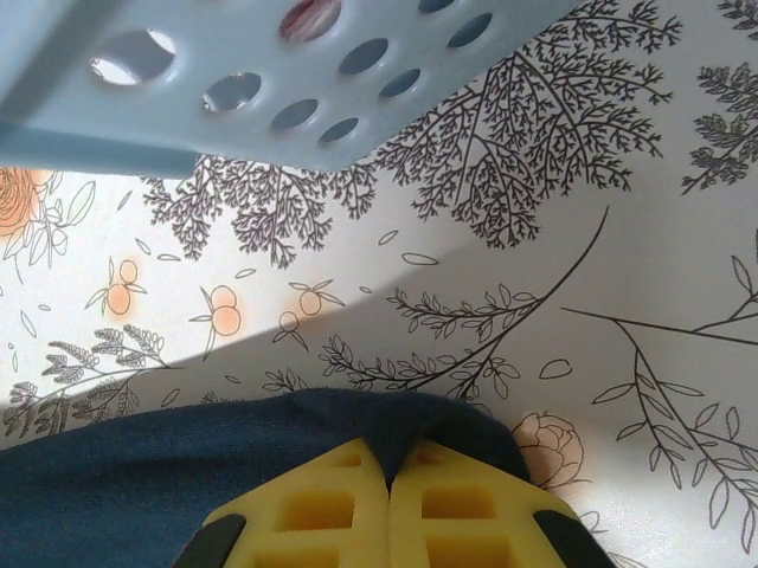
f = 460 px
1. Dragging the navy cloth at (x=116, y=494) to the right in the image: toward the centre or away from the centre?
toward the centre
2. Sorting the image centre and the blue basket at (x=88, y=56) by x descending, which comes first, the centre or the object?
the centre
